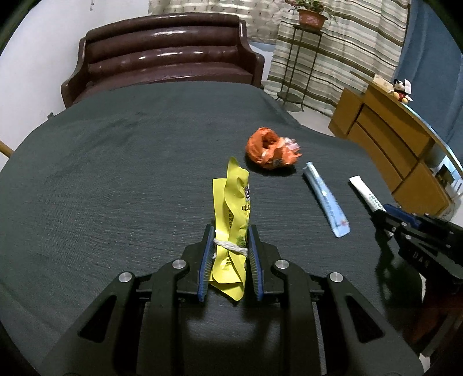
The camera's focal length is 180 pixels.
> If the photo were rotated 180 degrees, which side would the light blue sachet @ 325,200 end up on, left or right?
Left.
> Would 'it's to the right of the yellow wrapper @ 233,208' be a correct hint for locating the light blue sachet @ 325,200 in this photo?
Yes.
> A gripper starting at the camera moves straight at a fixed speed. Which of the crumpled orange wrapper @ 269,149 or the yellow wrapper @ 233,208 takes less time to reach?
The yellow wrapper.
